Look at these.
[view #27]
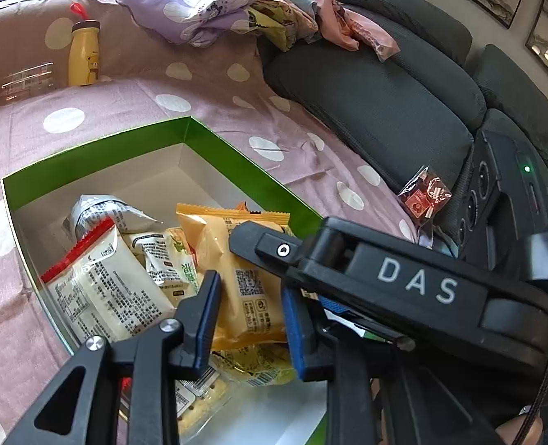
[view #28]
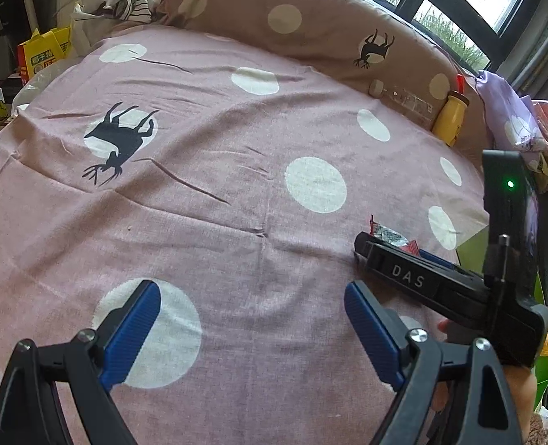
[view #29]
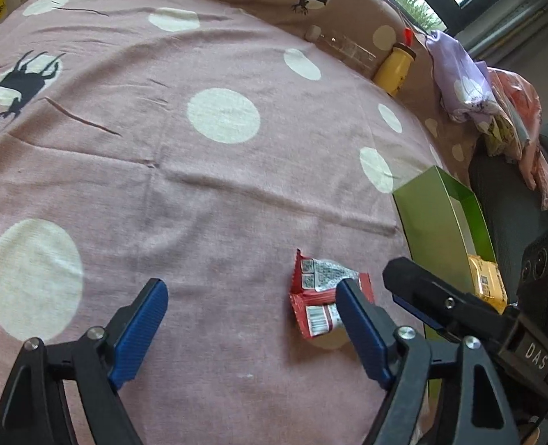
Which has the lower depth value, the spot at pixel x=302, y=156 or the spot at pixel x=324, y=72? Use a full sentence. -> Of the spot at pixel x=302, y=156 and the spot at pixel x=324, y=72, nearest the camera position is the spot at pixel x=302, y=156.
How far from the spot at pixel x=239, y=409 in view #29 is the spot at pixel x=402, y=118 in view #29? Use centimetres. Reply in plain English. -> Straight-line distance, the spot at pixel x=402, y=118 in view #29 to the spot at pixel x=239, y=409 in view #29: 55.0 centimetres.
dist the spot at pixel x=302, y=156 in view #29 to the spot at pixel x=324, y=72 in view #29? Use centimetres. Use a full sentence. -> From the spot at pixel x=302, y=156 in view #29 to the spot at pixel x=324, y=72 in view #29 it is 21.5 centimetres.
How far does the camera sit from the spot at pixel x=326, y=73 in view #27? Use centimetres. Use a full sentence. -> The range from the camera to the spot at pixel x=326, y=73 in view #27 is 63.0 centimetres.
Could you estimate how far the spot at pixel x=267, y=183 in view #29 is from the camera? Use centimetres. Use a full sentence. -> From where the picture was taken, the spot at pixel x=267, y=183 in view #29 is about 19.4 centimetres away.
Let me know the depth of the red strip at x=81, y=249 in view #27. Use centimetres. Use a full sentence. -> The depth of the red strip at x=81, y=249 in view #27 is 13.4 centimetres.
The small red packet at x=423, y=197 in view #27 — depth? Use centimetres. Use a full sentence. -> The estimated depth of the small red packet at x=423, y=197 in view #27 from the camera is 52.1 centimetres.
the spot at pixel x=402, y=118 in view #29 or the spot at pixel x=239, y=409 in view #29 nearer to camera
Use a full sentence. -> Out of the spot at pixel x=402, y=118 in view #29 and the spot at pixel x=239, y=409 in view #29, closest to the camera is the spot at pixel x=239, y=409 in view #29.
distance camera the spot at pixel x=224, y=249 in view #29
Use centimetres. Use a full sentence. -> The spot at pixel x=224, y=249 in view #29 has a depth from the camera of 15.6 centimetres.
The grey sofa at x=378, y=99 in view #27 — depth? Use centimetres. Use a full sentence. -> The depth of the grey sofa at x=378, y=99 in view #27 is 59.9 centimetres.
